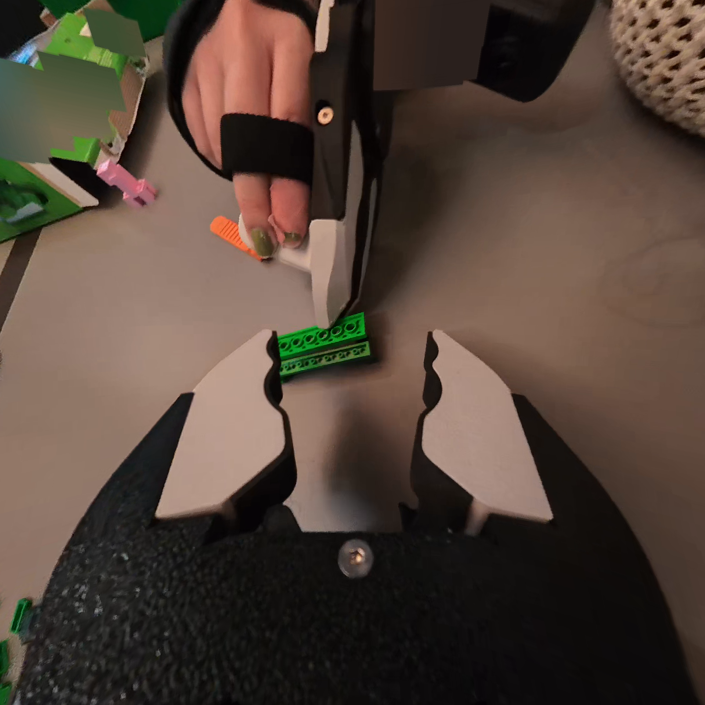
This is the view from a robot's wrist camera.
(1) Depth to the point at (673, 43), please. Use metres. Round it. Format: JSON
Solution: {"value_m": 0.12}
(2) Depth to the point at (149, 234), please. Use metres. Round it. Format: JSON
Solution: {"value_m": 0.27}
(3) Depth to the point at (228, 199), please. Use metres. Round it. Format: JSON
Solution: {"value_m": 0.25}
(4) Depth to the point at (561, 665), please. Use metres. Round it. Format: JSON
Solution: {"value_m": 0.04}
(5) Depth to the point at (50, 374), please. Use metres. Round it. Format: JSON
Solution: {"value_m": 0.25}
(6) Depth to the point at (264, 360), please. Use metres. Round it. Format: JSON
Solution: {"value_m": 0.10}
